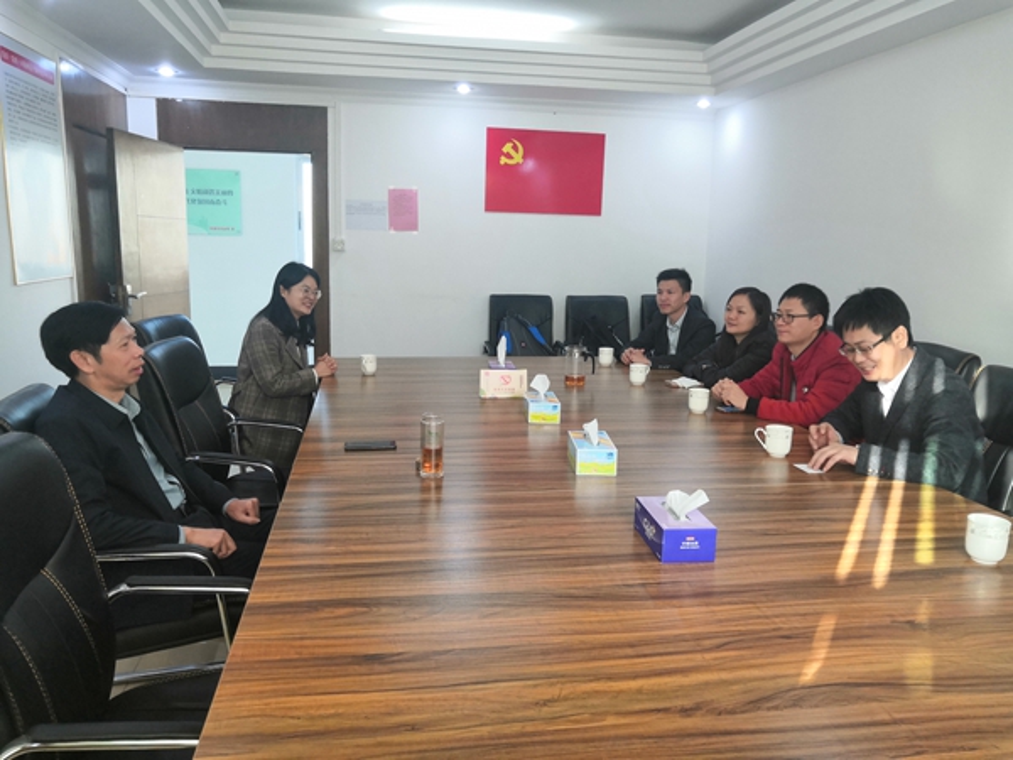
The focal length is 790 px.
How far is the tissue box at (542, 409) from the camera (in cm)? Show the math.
Edge pixels: (525, 408), (561, 408)
Physical span ≈ 13.7 cm
Apparent span = 561 − 525 = 36 px
Distance from the camera = focal length × physical span ÷ apparent span = 790 × 13.7 ÷ 36 = 300.6 cm
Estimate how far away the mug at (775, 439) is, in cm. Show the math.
Edge pixels: (753, 434), (793, 434)
Physical span ≈ 12.8 cm
Apparent span = 793 − 753 = 40 px
Distance from the camera = focal length × physical span ÷ apparent span = 790 × 12.8 ÷ 40 = 252.8 cm
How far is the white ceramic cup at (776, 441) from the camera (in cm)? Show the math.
Edge pixels: (754, 435), (793, 435)
Physical span ≈ 12.7 cm
Apparent span = 793 − 754 = 39 px
Distance from the camera = focal length × physical span ÷ apparent span = 790 × 12.7 ÷ 39 = 257.3 cm
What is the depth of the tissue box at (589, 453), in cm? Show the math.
Edge pixels: (567, 453), (617, 453)
Physical span ≈ 15.3 cm
Apparent span = 617 − 567 = 50 px
Distance from the camera = focal length × physical span ÷ apparent span = 790 × 15.3 ÷ 50 = 241.7 cm
